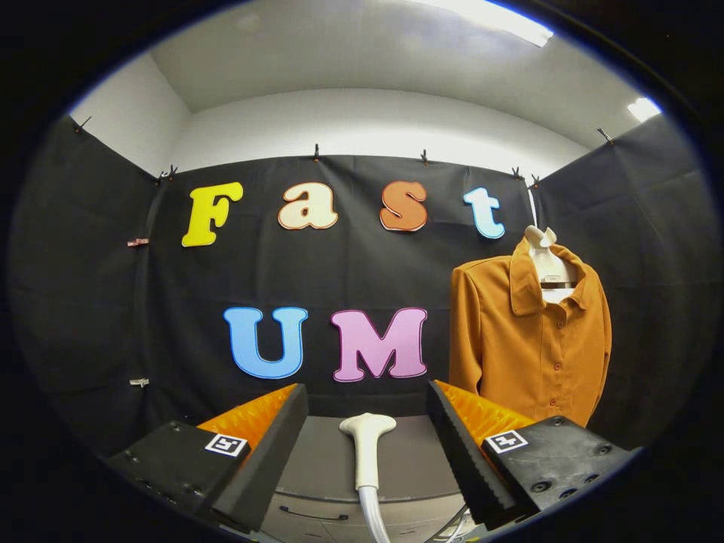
### Given the spot at pixel <176, 342> and the grey table at pixel <323, 459>, return the one farther from the camera.
The more distant is the spot at pixel <176, 342>.

